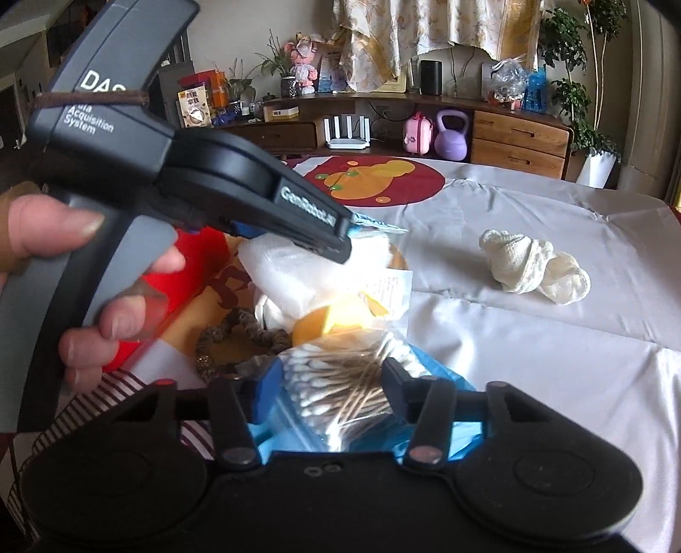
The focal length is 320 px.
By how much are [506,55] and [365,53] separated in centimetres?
77.6

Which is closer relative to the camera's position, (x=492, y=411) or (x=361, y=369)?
(x=492, y=411)

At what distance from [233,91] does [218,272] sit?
222.1 cm

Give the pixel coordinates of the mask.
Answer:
(375, 223)

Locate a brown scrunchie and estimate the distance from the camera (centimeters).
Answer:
(238, 340), 21.9 centimeters

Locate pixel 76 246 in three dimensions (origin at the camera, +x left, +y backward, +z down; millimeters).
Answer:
(92, -86, -16)

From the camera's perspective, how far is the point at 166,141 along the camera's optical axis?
0.277 feet

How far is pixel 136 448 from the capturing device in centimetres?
5.1

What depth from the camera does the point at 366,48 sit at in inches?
54.12

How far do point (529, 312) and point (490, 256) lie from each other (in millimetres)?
58

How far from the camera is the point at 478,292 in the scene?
25.2 centimetres

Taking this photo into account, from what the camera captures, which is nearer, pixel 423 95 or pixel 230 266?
pixel 230 266

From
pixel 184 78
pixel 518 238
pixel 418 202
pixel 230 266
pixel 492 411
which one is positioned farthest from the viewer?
pixel 184 78

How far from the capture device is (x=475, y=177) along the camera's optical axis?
1.480 ft

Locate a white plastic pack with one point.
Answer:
(297, 272)

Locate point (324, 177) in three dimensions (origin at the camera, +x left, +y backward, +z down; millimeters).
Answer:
(15, -474, -176)

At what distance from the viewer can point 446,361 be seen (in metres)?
0.198

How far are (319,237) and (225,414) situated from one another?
8.4cm

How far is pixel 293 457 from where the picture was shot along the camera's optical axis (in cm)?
5.7

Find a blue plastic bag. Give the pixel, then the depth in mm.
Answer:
(464,437), 123 mm

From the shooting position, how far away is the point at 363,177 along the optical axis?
0.462 meters
